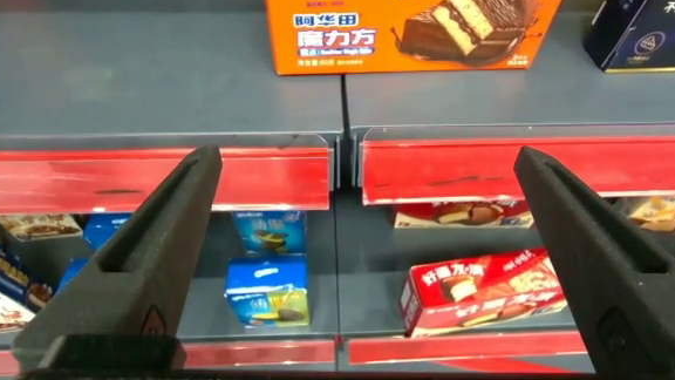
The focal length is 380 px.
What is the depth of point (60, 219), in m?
0.594
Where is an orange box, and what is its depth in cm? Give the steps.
Location: (422, 11)
Endpoints: (268, 17), (553, 17)
Apparent span = 553 - 268 = 285 px
Physical span ≈ 17.9 cm
Depth = focal length · physical span / apparent span = 380 · 17.9 / 285 = 23.9 cm
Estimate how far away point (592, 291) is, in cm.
8.4
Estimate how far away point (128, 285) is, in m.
0.070
